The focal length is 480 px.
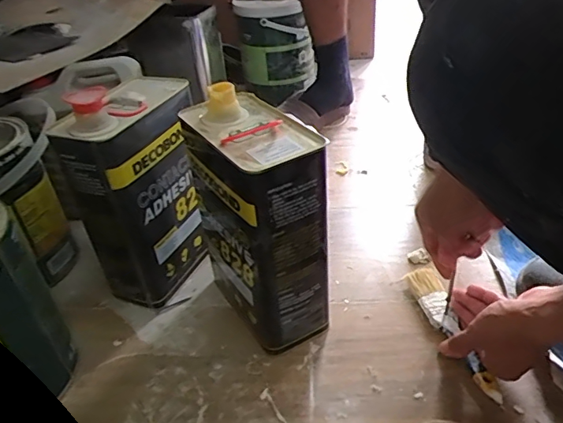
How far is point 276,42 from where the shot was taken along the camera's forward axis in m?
1.023

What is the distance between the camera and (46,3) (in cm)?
86.4

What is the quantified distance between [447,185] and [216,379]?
1.043 feet

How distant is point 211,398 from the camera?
1.665 feet

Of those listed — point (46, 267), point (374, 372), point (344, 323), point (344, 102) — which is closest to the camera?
point (374, 372)

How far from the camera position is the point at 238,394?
1.669 ft

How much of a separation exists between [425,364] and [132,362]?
32.9cm

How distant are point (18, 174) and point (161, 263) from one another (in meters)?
0.193

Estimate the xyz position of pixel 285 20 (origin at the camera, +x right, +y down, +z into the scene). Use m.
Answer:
(0.009, -0.400, 1.006)

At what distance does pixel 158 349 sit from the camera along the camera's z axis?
0.566m

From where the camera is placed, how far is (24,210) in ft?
1.966

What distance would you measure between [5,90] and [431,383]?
2.106 ft

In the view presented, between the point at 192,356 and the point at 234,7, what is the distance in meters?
0.776

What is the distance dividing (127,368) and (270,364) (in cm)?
16.3

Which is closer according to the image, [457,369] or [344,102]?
[457,369]

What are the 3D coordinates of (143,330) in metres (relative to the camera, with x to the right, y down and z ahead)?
(-0.169, 0.146, 0.589)

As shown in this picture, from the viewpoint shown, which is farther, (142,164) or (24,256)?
(142,164)

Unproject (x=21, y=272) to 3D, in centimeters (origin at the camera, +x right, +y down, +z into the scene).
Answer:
(-24.8, 5.8, 45.9)

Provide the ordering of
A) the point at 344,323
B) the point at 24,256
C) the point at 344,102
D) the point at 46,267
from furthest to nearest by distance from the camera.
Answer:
the point at 344,102
the point at 46,267
the point at 344,323
the point at 24,256

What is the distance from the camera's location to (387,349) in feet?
1.781

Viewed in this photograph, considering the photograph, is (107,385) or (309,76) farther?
(309,76)

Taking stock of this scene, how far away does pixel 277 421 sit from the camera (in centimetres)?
48.0

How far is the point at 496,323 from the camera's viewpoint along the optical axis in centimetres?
44.5
